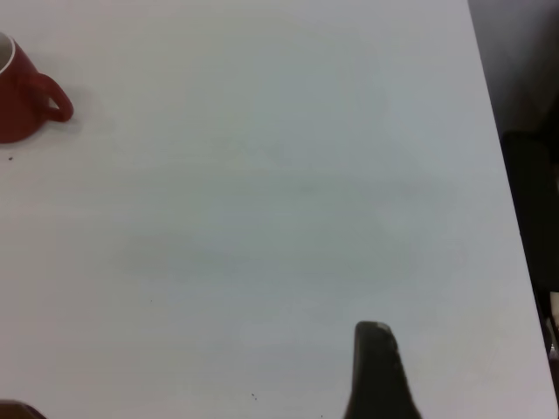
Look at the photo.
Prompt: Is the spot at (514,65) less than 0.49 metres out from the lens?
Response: No.

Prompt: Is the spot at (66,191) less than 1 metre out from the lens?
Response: Yes.

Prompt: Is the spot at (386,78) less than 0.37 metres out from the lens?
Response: No.

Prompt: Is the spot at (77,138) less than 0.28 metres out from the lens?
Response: No.

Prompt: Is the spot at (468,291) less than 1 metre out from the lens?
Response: Yes.

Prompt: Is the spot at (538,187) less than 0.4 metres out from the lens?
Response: No.

